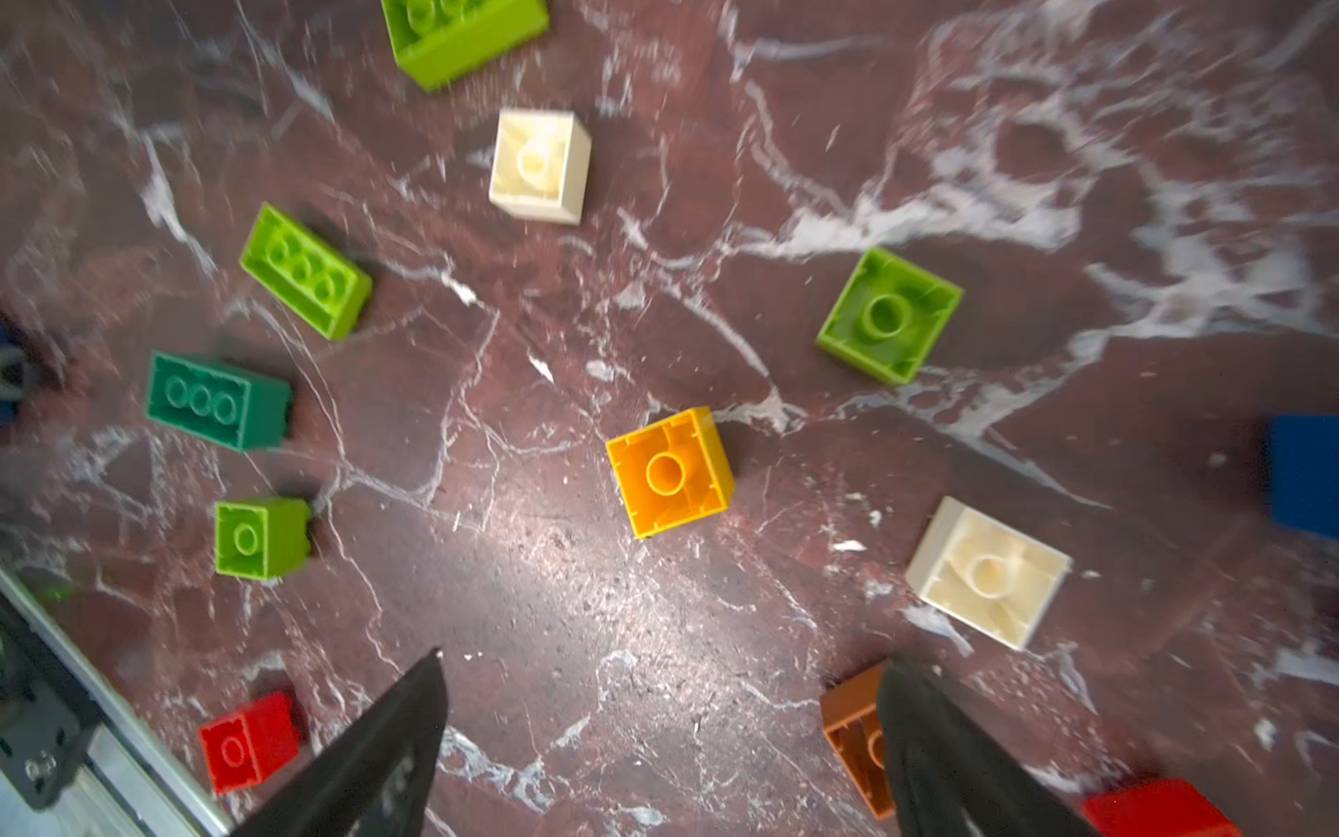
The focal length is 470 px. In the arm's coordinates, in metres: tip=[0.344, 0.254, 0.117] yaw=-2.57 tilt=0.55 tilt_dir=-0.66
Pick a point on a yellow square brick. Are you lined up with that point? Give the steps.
Yellow square brick: at (668, 471)
Spot straight below the gripper: (709, 557)
Offset right in the picture ~ -0.010 m
Offset up in the picture ~ 0.035 m
Picture right, in the arm's axes = (cos(yaw), sin(yaw)) = (cos(-2.57), sin(-2.57)) = (-0.841, -0.541)
Picture up, in the arm's axes = (-sin(yaw), cos(yaw)) = (0.541, -0.841)
Move = offset right * picture right + offset up * picture up = -0.010 * (-0.841, -0.541) + 0.035 * (0.541, -0.841) = (0.027, -0.024) m
New position = tip + move = (0.344, 0.254) + (0.027, -0.024) = (0.371, 0.230) m
Distance to move = sqrt(0.027**2 + (-0.024)**2) = 0.036 m
Lined up (within 0.02 m)? 0.036 >= 0.02, so no
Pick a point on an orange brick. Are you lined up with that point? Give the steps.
Orange brick: at (855, 731)
Spot straight below the gripper: (709, 557)
Offset right in the picture ~ 0.052 m
Offset up in the picture ~ -0.048 m
Picture right, in the arm's axes = (cos(yaw), sin(yaw)) = (cos(-2.57), sin(-2.57)) = (-0.841, -0.541)
Picture up, in the arm's axes = (-sin(yaw), cos(yaw)) = (0.541, -0.841)
Move = offset right * picture right + offset up * picture up = 0.052 * (-0.841, -0.541) + (-0.048) * (0.541, -0.841) = (-0.070, 0.012) m
New position = tip + move = (0.344, 0.254) + (-0.070, 0.012) = (0.274, 0.266) m
Distance to move = sqrt((-0.070)**2 + 0.012**2) = 0.071 m
Lined up (within 0.02 m)? 0.071 >= 0.02, so no
